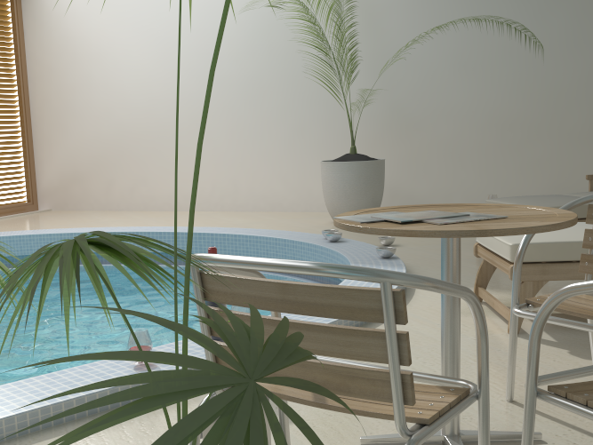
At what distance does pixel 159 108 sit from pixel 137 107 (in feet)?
1.08

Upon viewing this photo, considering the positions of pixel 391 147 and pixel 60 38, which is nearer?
pixel 391 147

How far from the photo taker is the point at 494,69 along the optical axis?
8.52 meters

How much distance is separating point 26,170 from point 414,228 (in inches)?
374

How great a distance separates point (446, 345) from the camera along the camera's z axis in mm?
2435

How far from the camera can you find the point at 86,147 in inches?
411

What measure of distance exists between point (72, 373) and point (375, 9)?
6.78 metres

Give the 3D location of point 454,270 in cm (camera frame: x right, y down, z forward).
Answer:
(47, 15, 240)

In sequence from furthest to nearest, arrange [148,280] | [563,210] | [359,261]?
[359,261] > [563,210] > [148,280]

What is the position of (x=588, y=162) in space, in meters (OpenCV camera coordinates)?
(2.95, -0.60, 8.31)

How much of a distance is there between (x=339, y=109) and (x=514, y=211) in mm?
6819

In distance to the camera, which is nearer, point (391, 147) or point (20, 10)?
point (391, 147)

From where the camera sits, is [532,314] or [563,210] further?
[532,314]

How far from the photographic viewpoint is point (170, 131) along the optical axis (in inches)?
393

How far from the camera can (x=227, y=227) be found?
753cm

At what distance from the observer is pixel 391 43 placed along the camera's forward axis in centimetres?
886

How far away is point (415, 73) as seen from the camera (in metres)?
8.81

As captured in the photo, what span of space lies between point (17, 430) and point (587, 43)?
723 centimetres

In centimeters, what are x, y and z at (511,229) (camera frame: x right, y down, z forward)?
(55, 2, 208)

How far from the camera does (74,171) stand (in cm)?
1056

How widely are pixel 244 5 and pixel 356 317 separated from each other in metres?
8.29

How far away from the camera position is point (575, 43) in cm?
822

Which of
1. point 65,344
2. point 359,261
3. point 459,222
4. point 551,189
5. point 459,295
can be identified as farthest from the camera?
point 551,189
